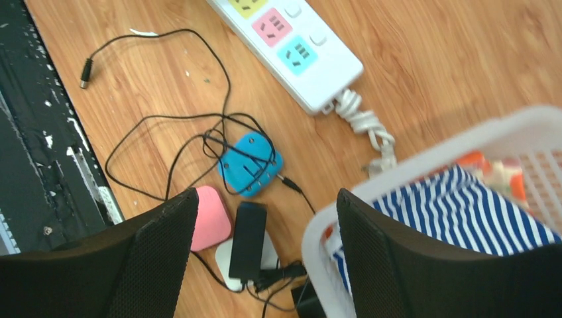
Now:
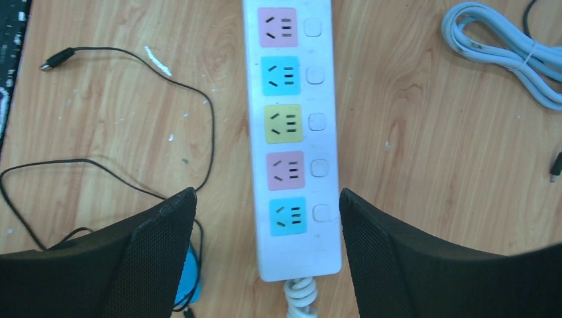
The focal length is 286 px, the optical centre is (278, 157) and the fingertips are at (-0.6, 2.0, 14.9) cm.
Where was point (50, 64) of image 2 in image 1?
[84, 79]
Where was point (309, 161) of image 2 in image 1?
[282, 9]
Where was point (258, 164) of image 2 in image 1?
[251, 35]
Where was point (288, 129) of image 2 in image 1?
[253, 0]
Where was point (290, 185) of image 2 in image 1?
[283, 34]
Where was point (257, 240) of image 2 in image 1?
[289, 87]
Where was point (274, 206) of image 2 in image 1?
[282, 55]
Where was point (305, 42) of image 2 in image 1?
out of view
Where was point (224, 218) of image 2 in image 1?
[261, 99]
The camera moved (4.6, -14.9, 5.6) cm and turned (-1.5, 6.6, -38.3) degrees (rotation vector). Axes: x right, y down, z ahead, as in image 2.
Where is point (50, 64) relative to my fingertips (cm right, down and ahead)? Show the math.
In image 1: (84, 79)
Lens distortion: small
With the camera's turn undone = (84, 79) rotated by (1.5, -6.6, 38.3) degrees = (136, -59)
Shift in y = -59 - 64 = -123 px
Pixels from centre = -59 - 157 = -216 px
Depth = (focal length * move down - pixels from centre * move ahead) / shift = (286 * (-14.9) - (-216) * 5.6) / (-123) = (-4261.4 - (-1209.6)) / (-123) = -3051.8 / (-123) = 24.8 cm
Right of the camera ~ -20.1 cm
Down from the camera ~ -8.2 cm
From the fingertips = (right, down, depth) - fingertips = (-20.1, -8.2, 24.8) - (-0.6, 2.0, 14.9) = (-19.5, -10.2, 9.9) cm
Between the fingers? no
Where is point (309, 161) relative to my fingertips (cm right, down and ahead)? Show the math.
In image 1: (282, 9)
Lens distortion: small
With the camera's turn undone = (282, 9) rotated by (1.5, -6.6, 38.3) degrees = (345, 26)
Shift in y = 26 - 161 = -135 px
Pixels from centre = 26 - 157 = -131 px
Depth = (focal length * move down - pixels from centre * move ahead) / shift = (286 * (-14.9) - (-131) * 5.6) / (-135) = (-4261.4 - (-733.6)) / (-135) = -3527.8 / (-135) = 26.1 cm
Right of the camera = (x - centre x) * depth / focal length = (309 - 278) * 26.1 / 286 = 2.8 cm
Down from the camera = (y - centre y) * depth / focal length = (161 - 157) * 26.1 / 286 = 0.4 cm
From the fingertips = (right, down, depth) - fingertips = (2.8, 0.4, 26.1) - (-0.6, 2.0, 14.9) = (3.4, -1.6, 11.2) cm
Between the fingers? no
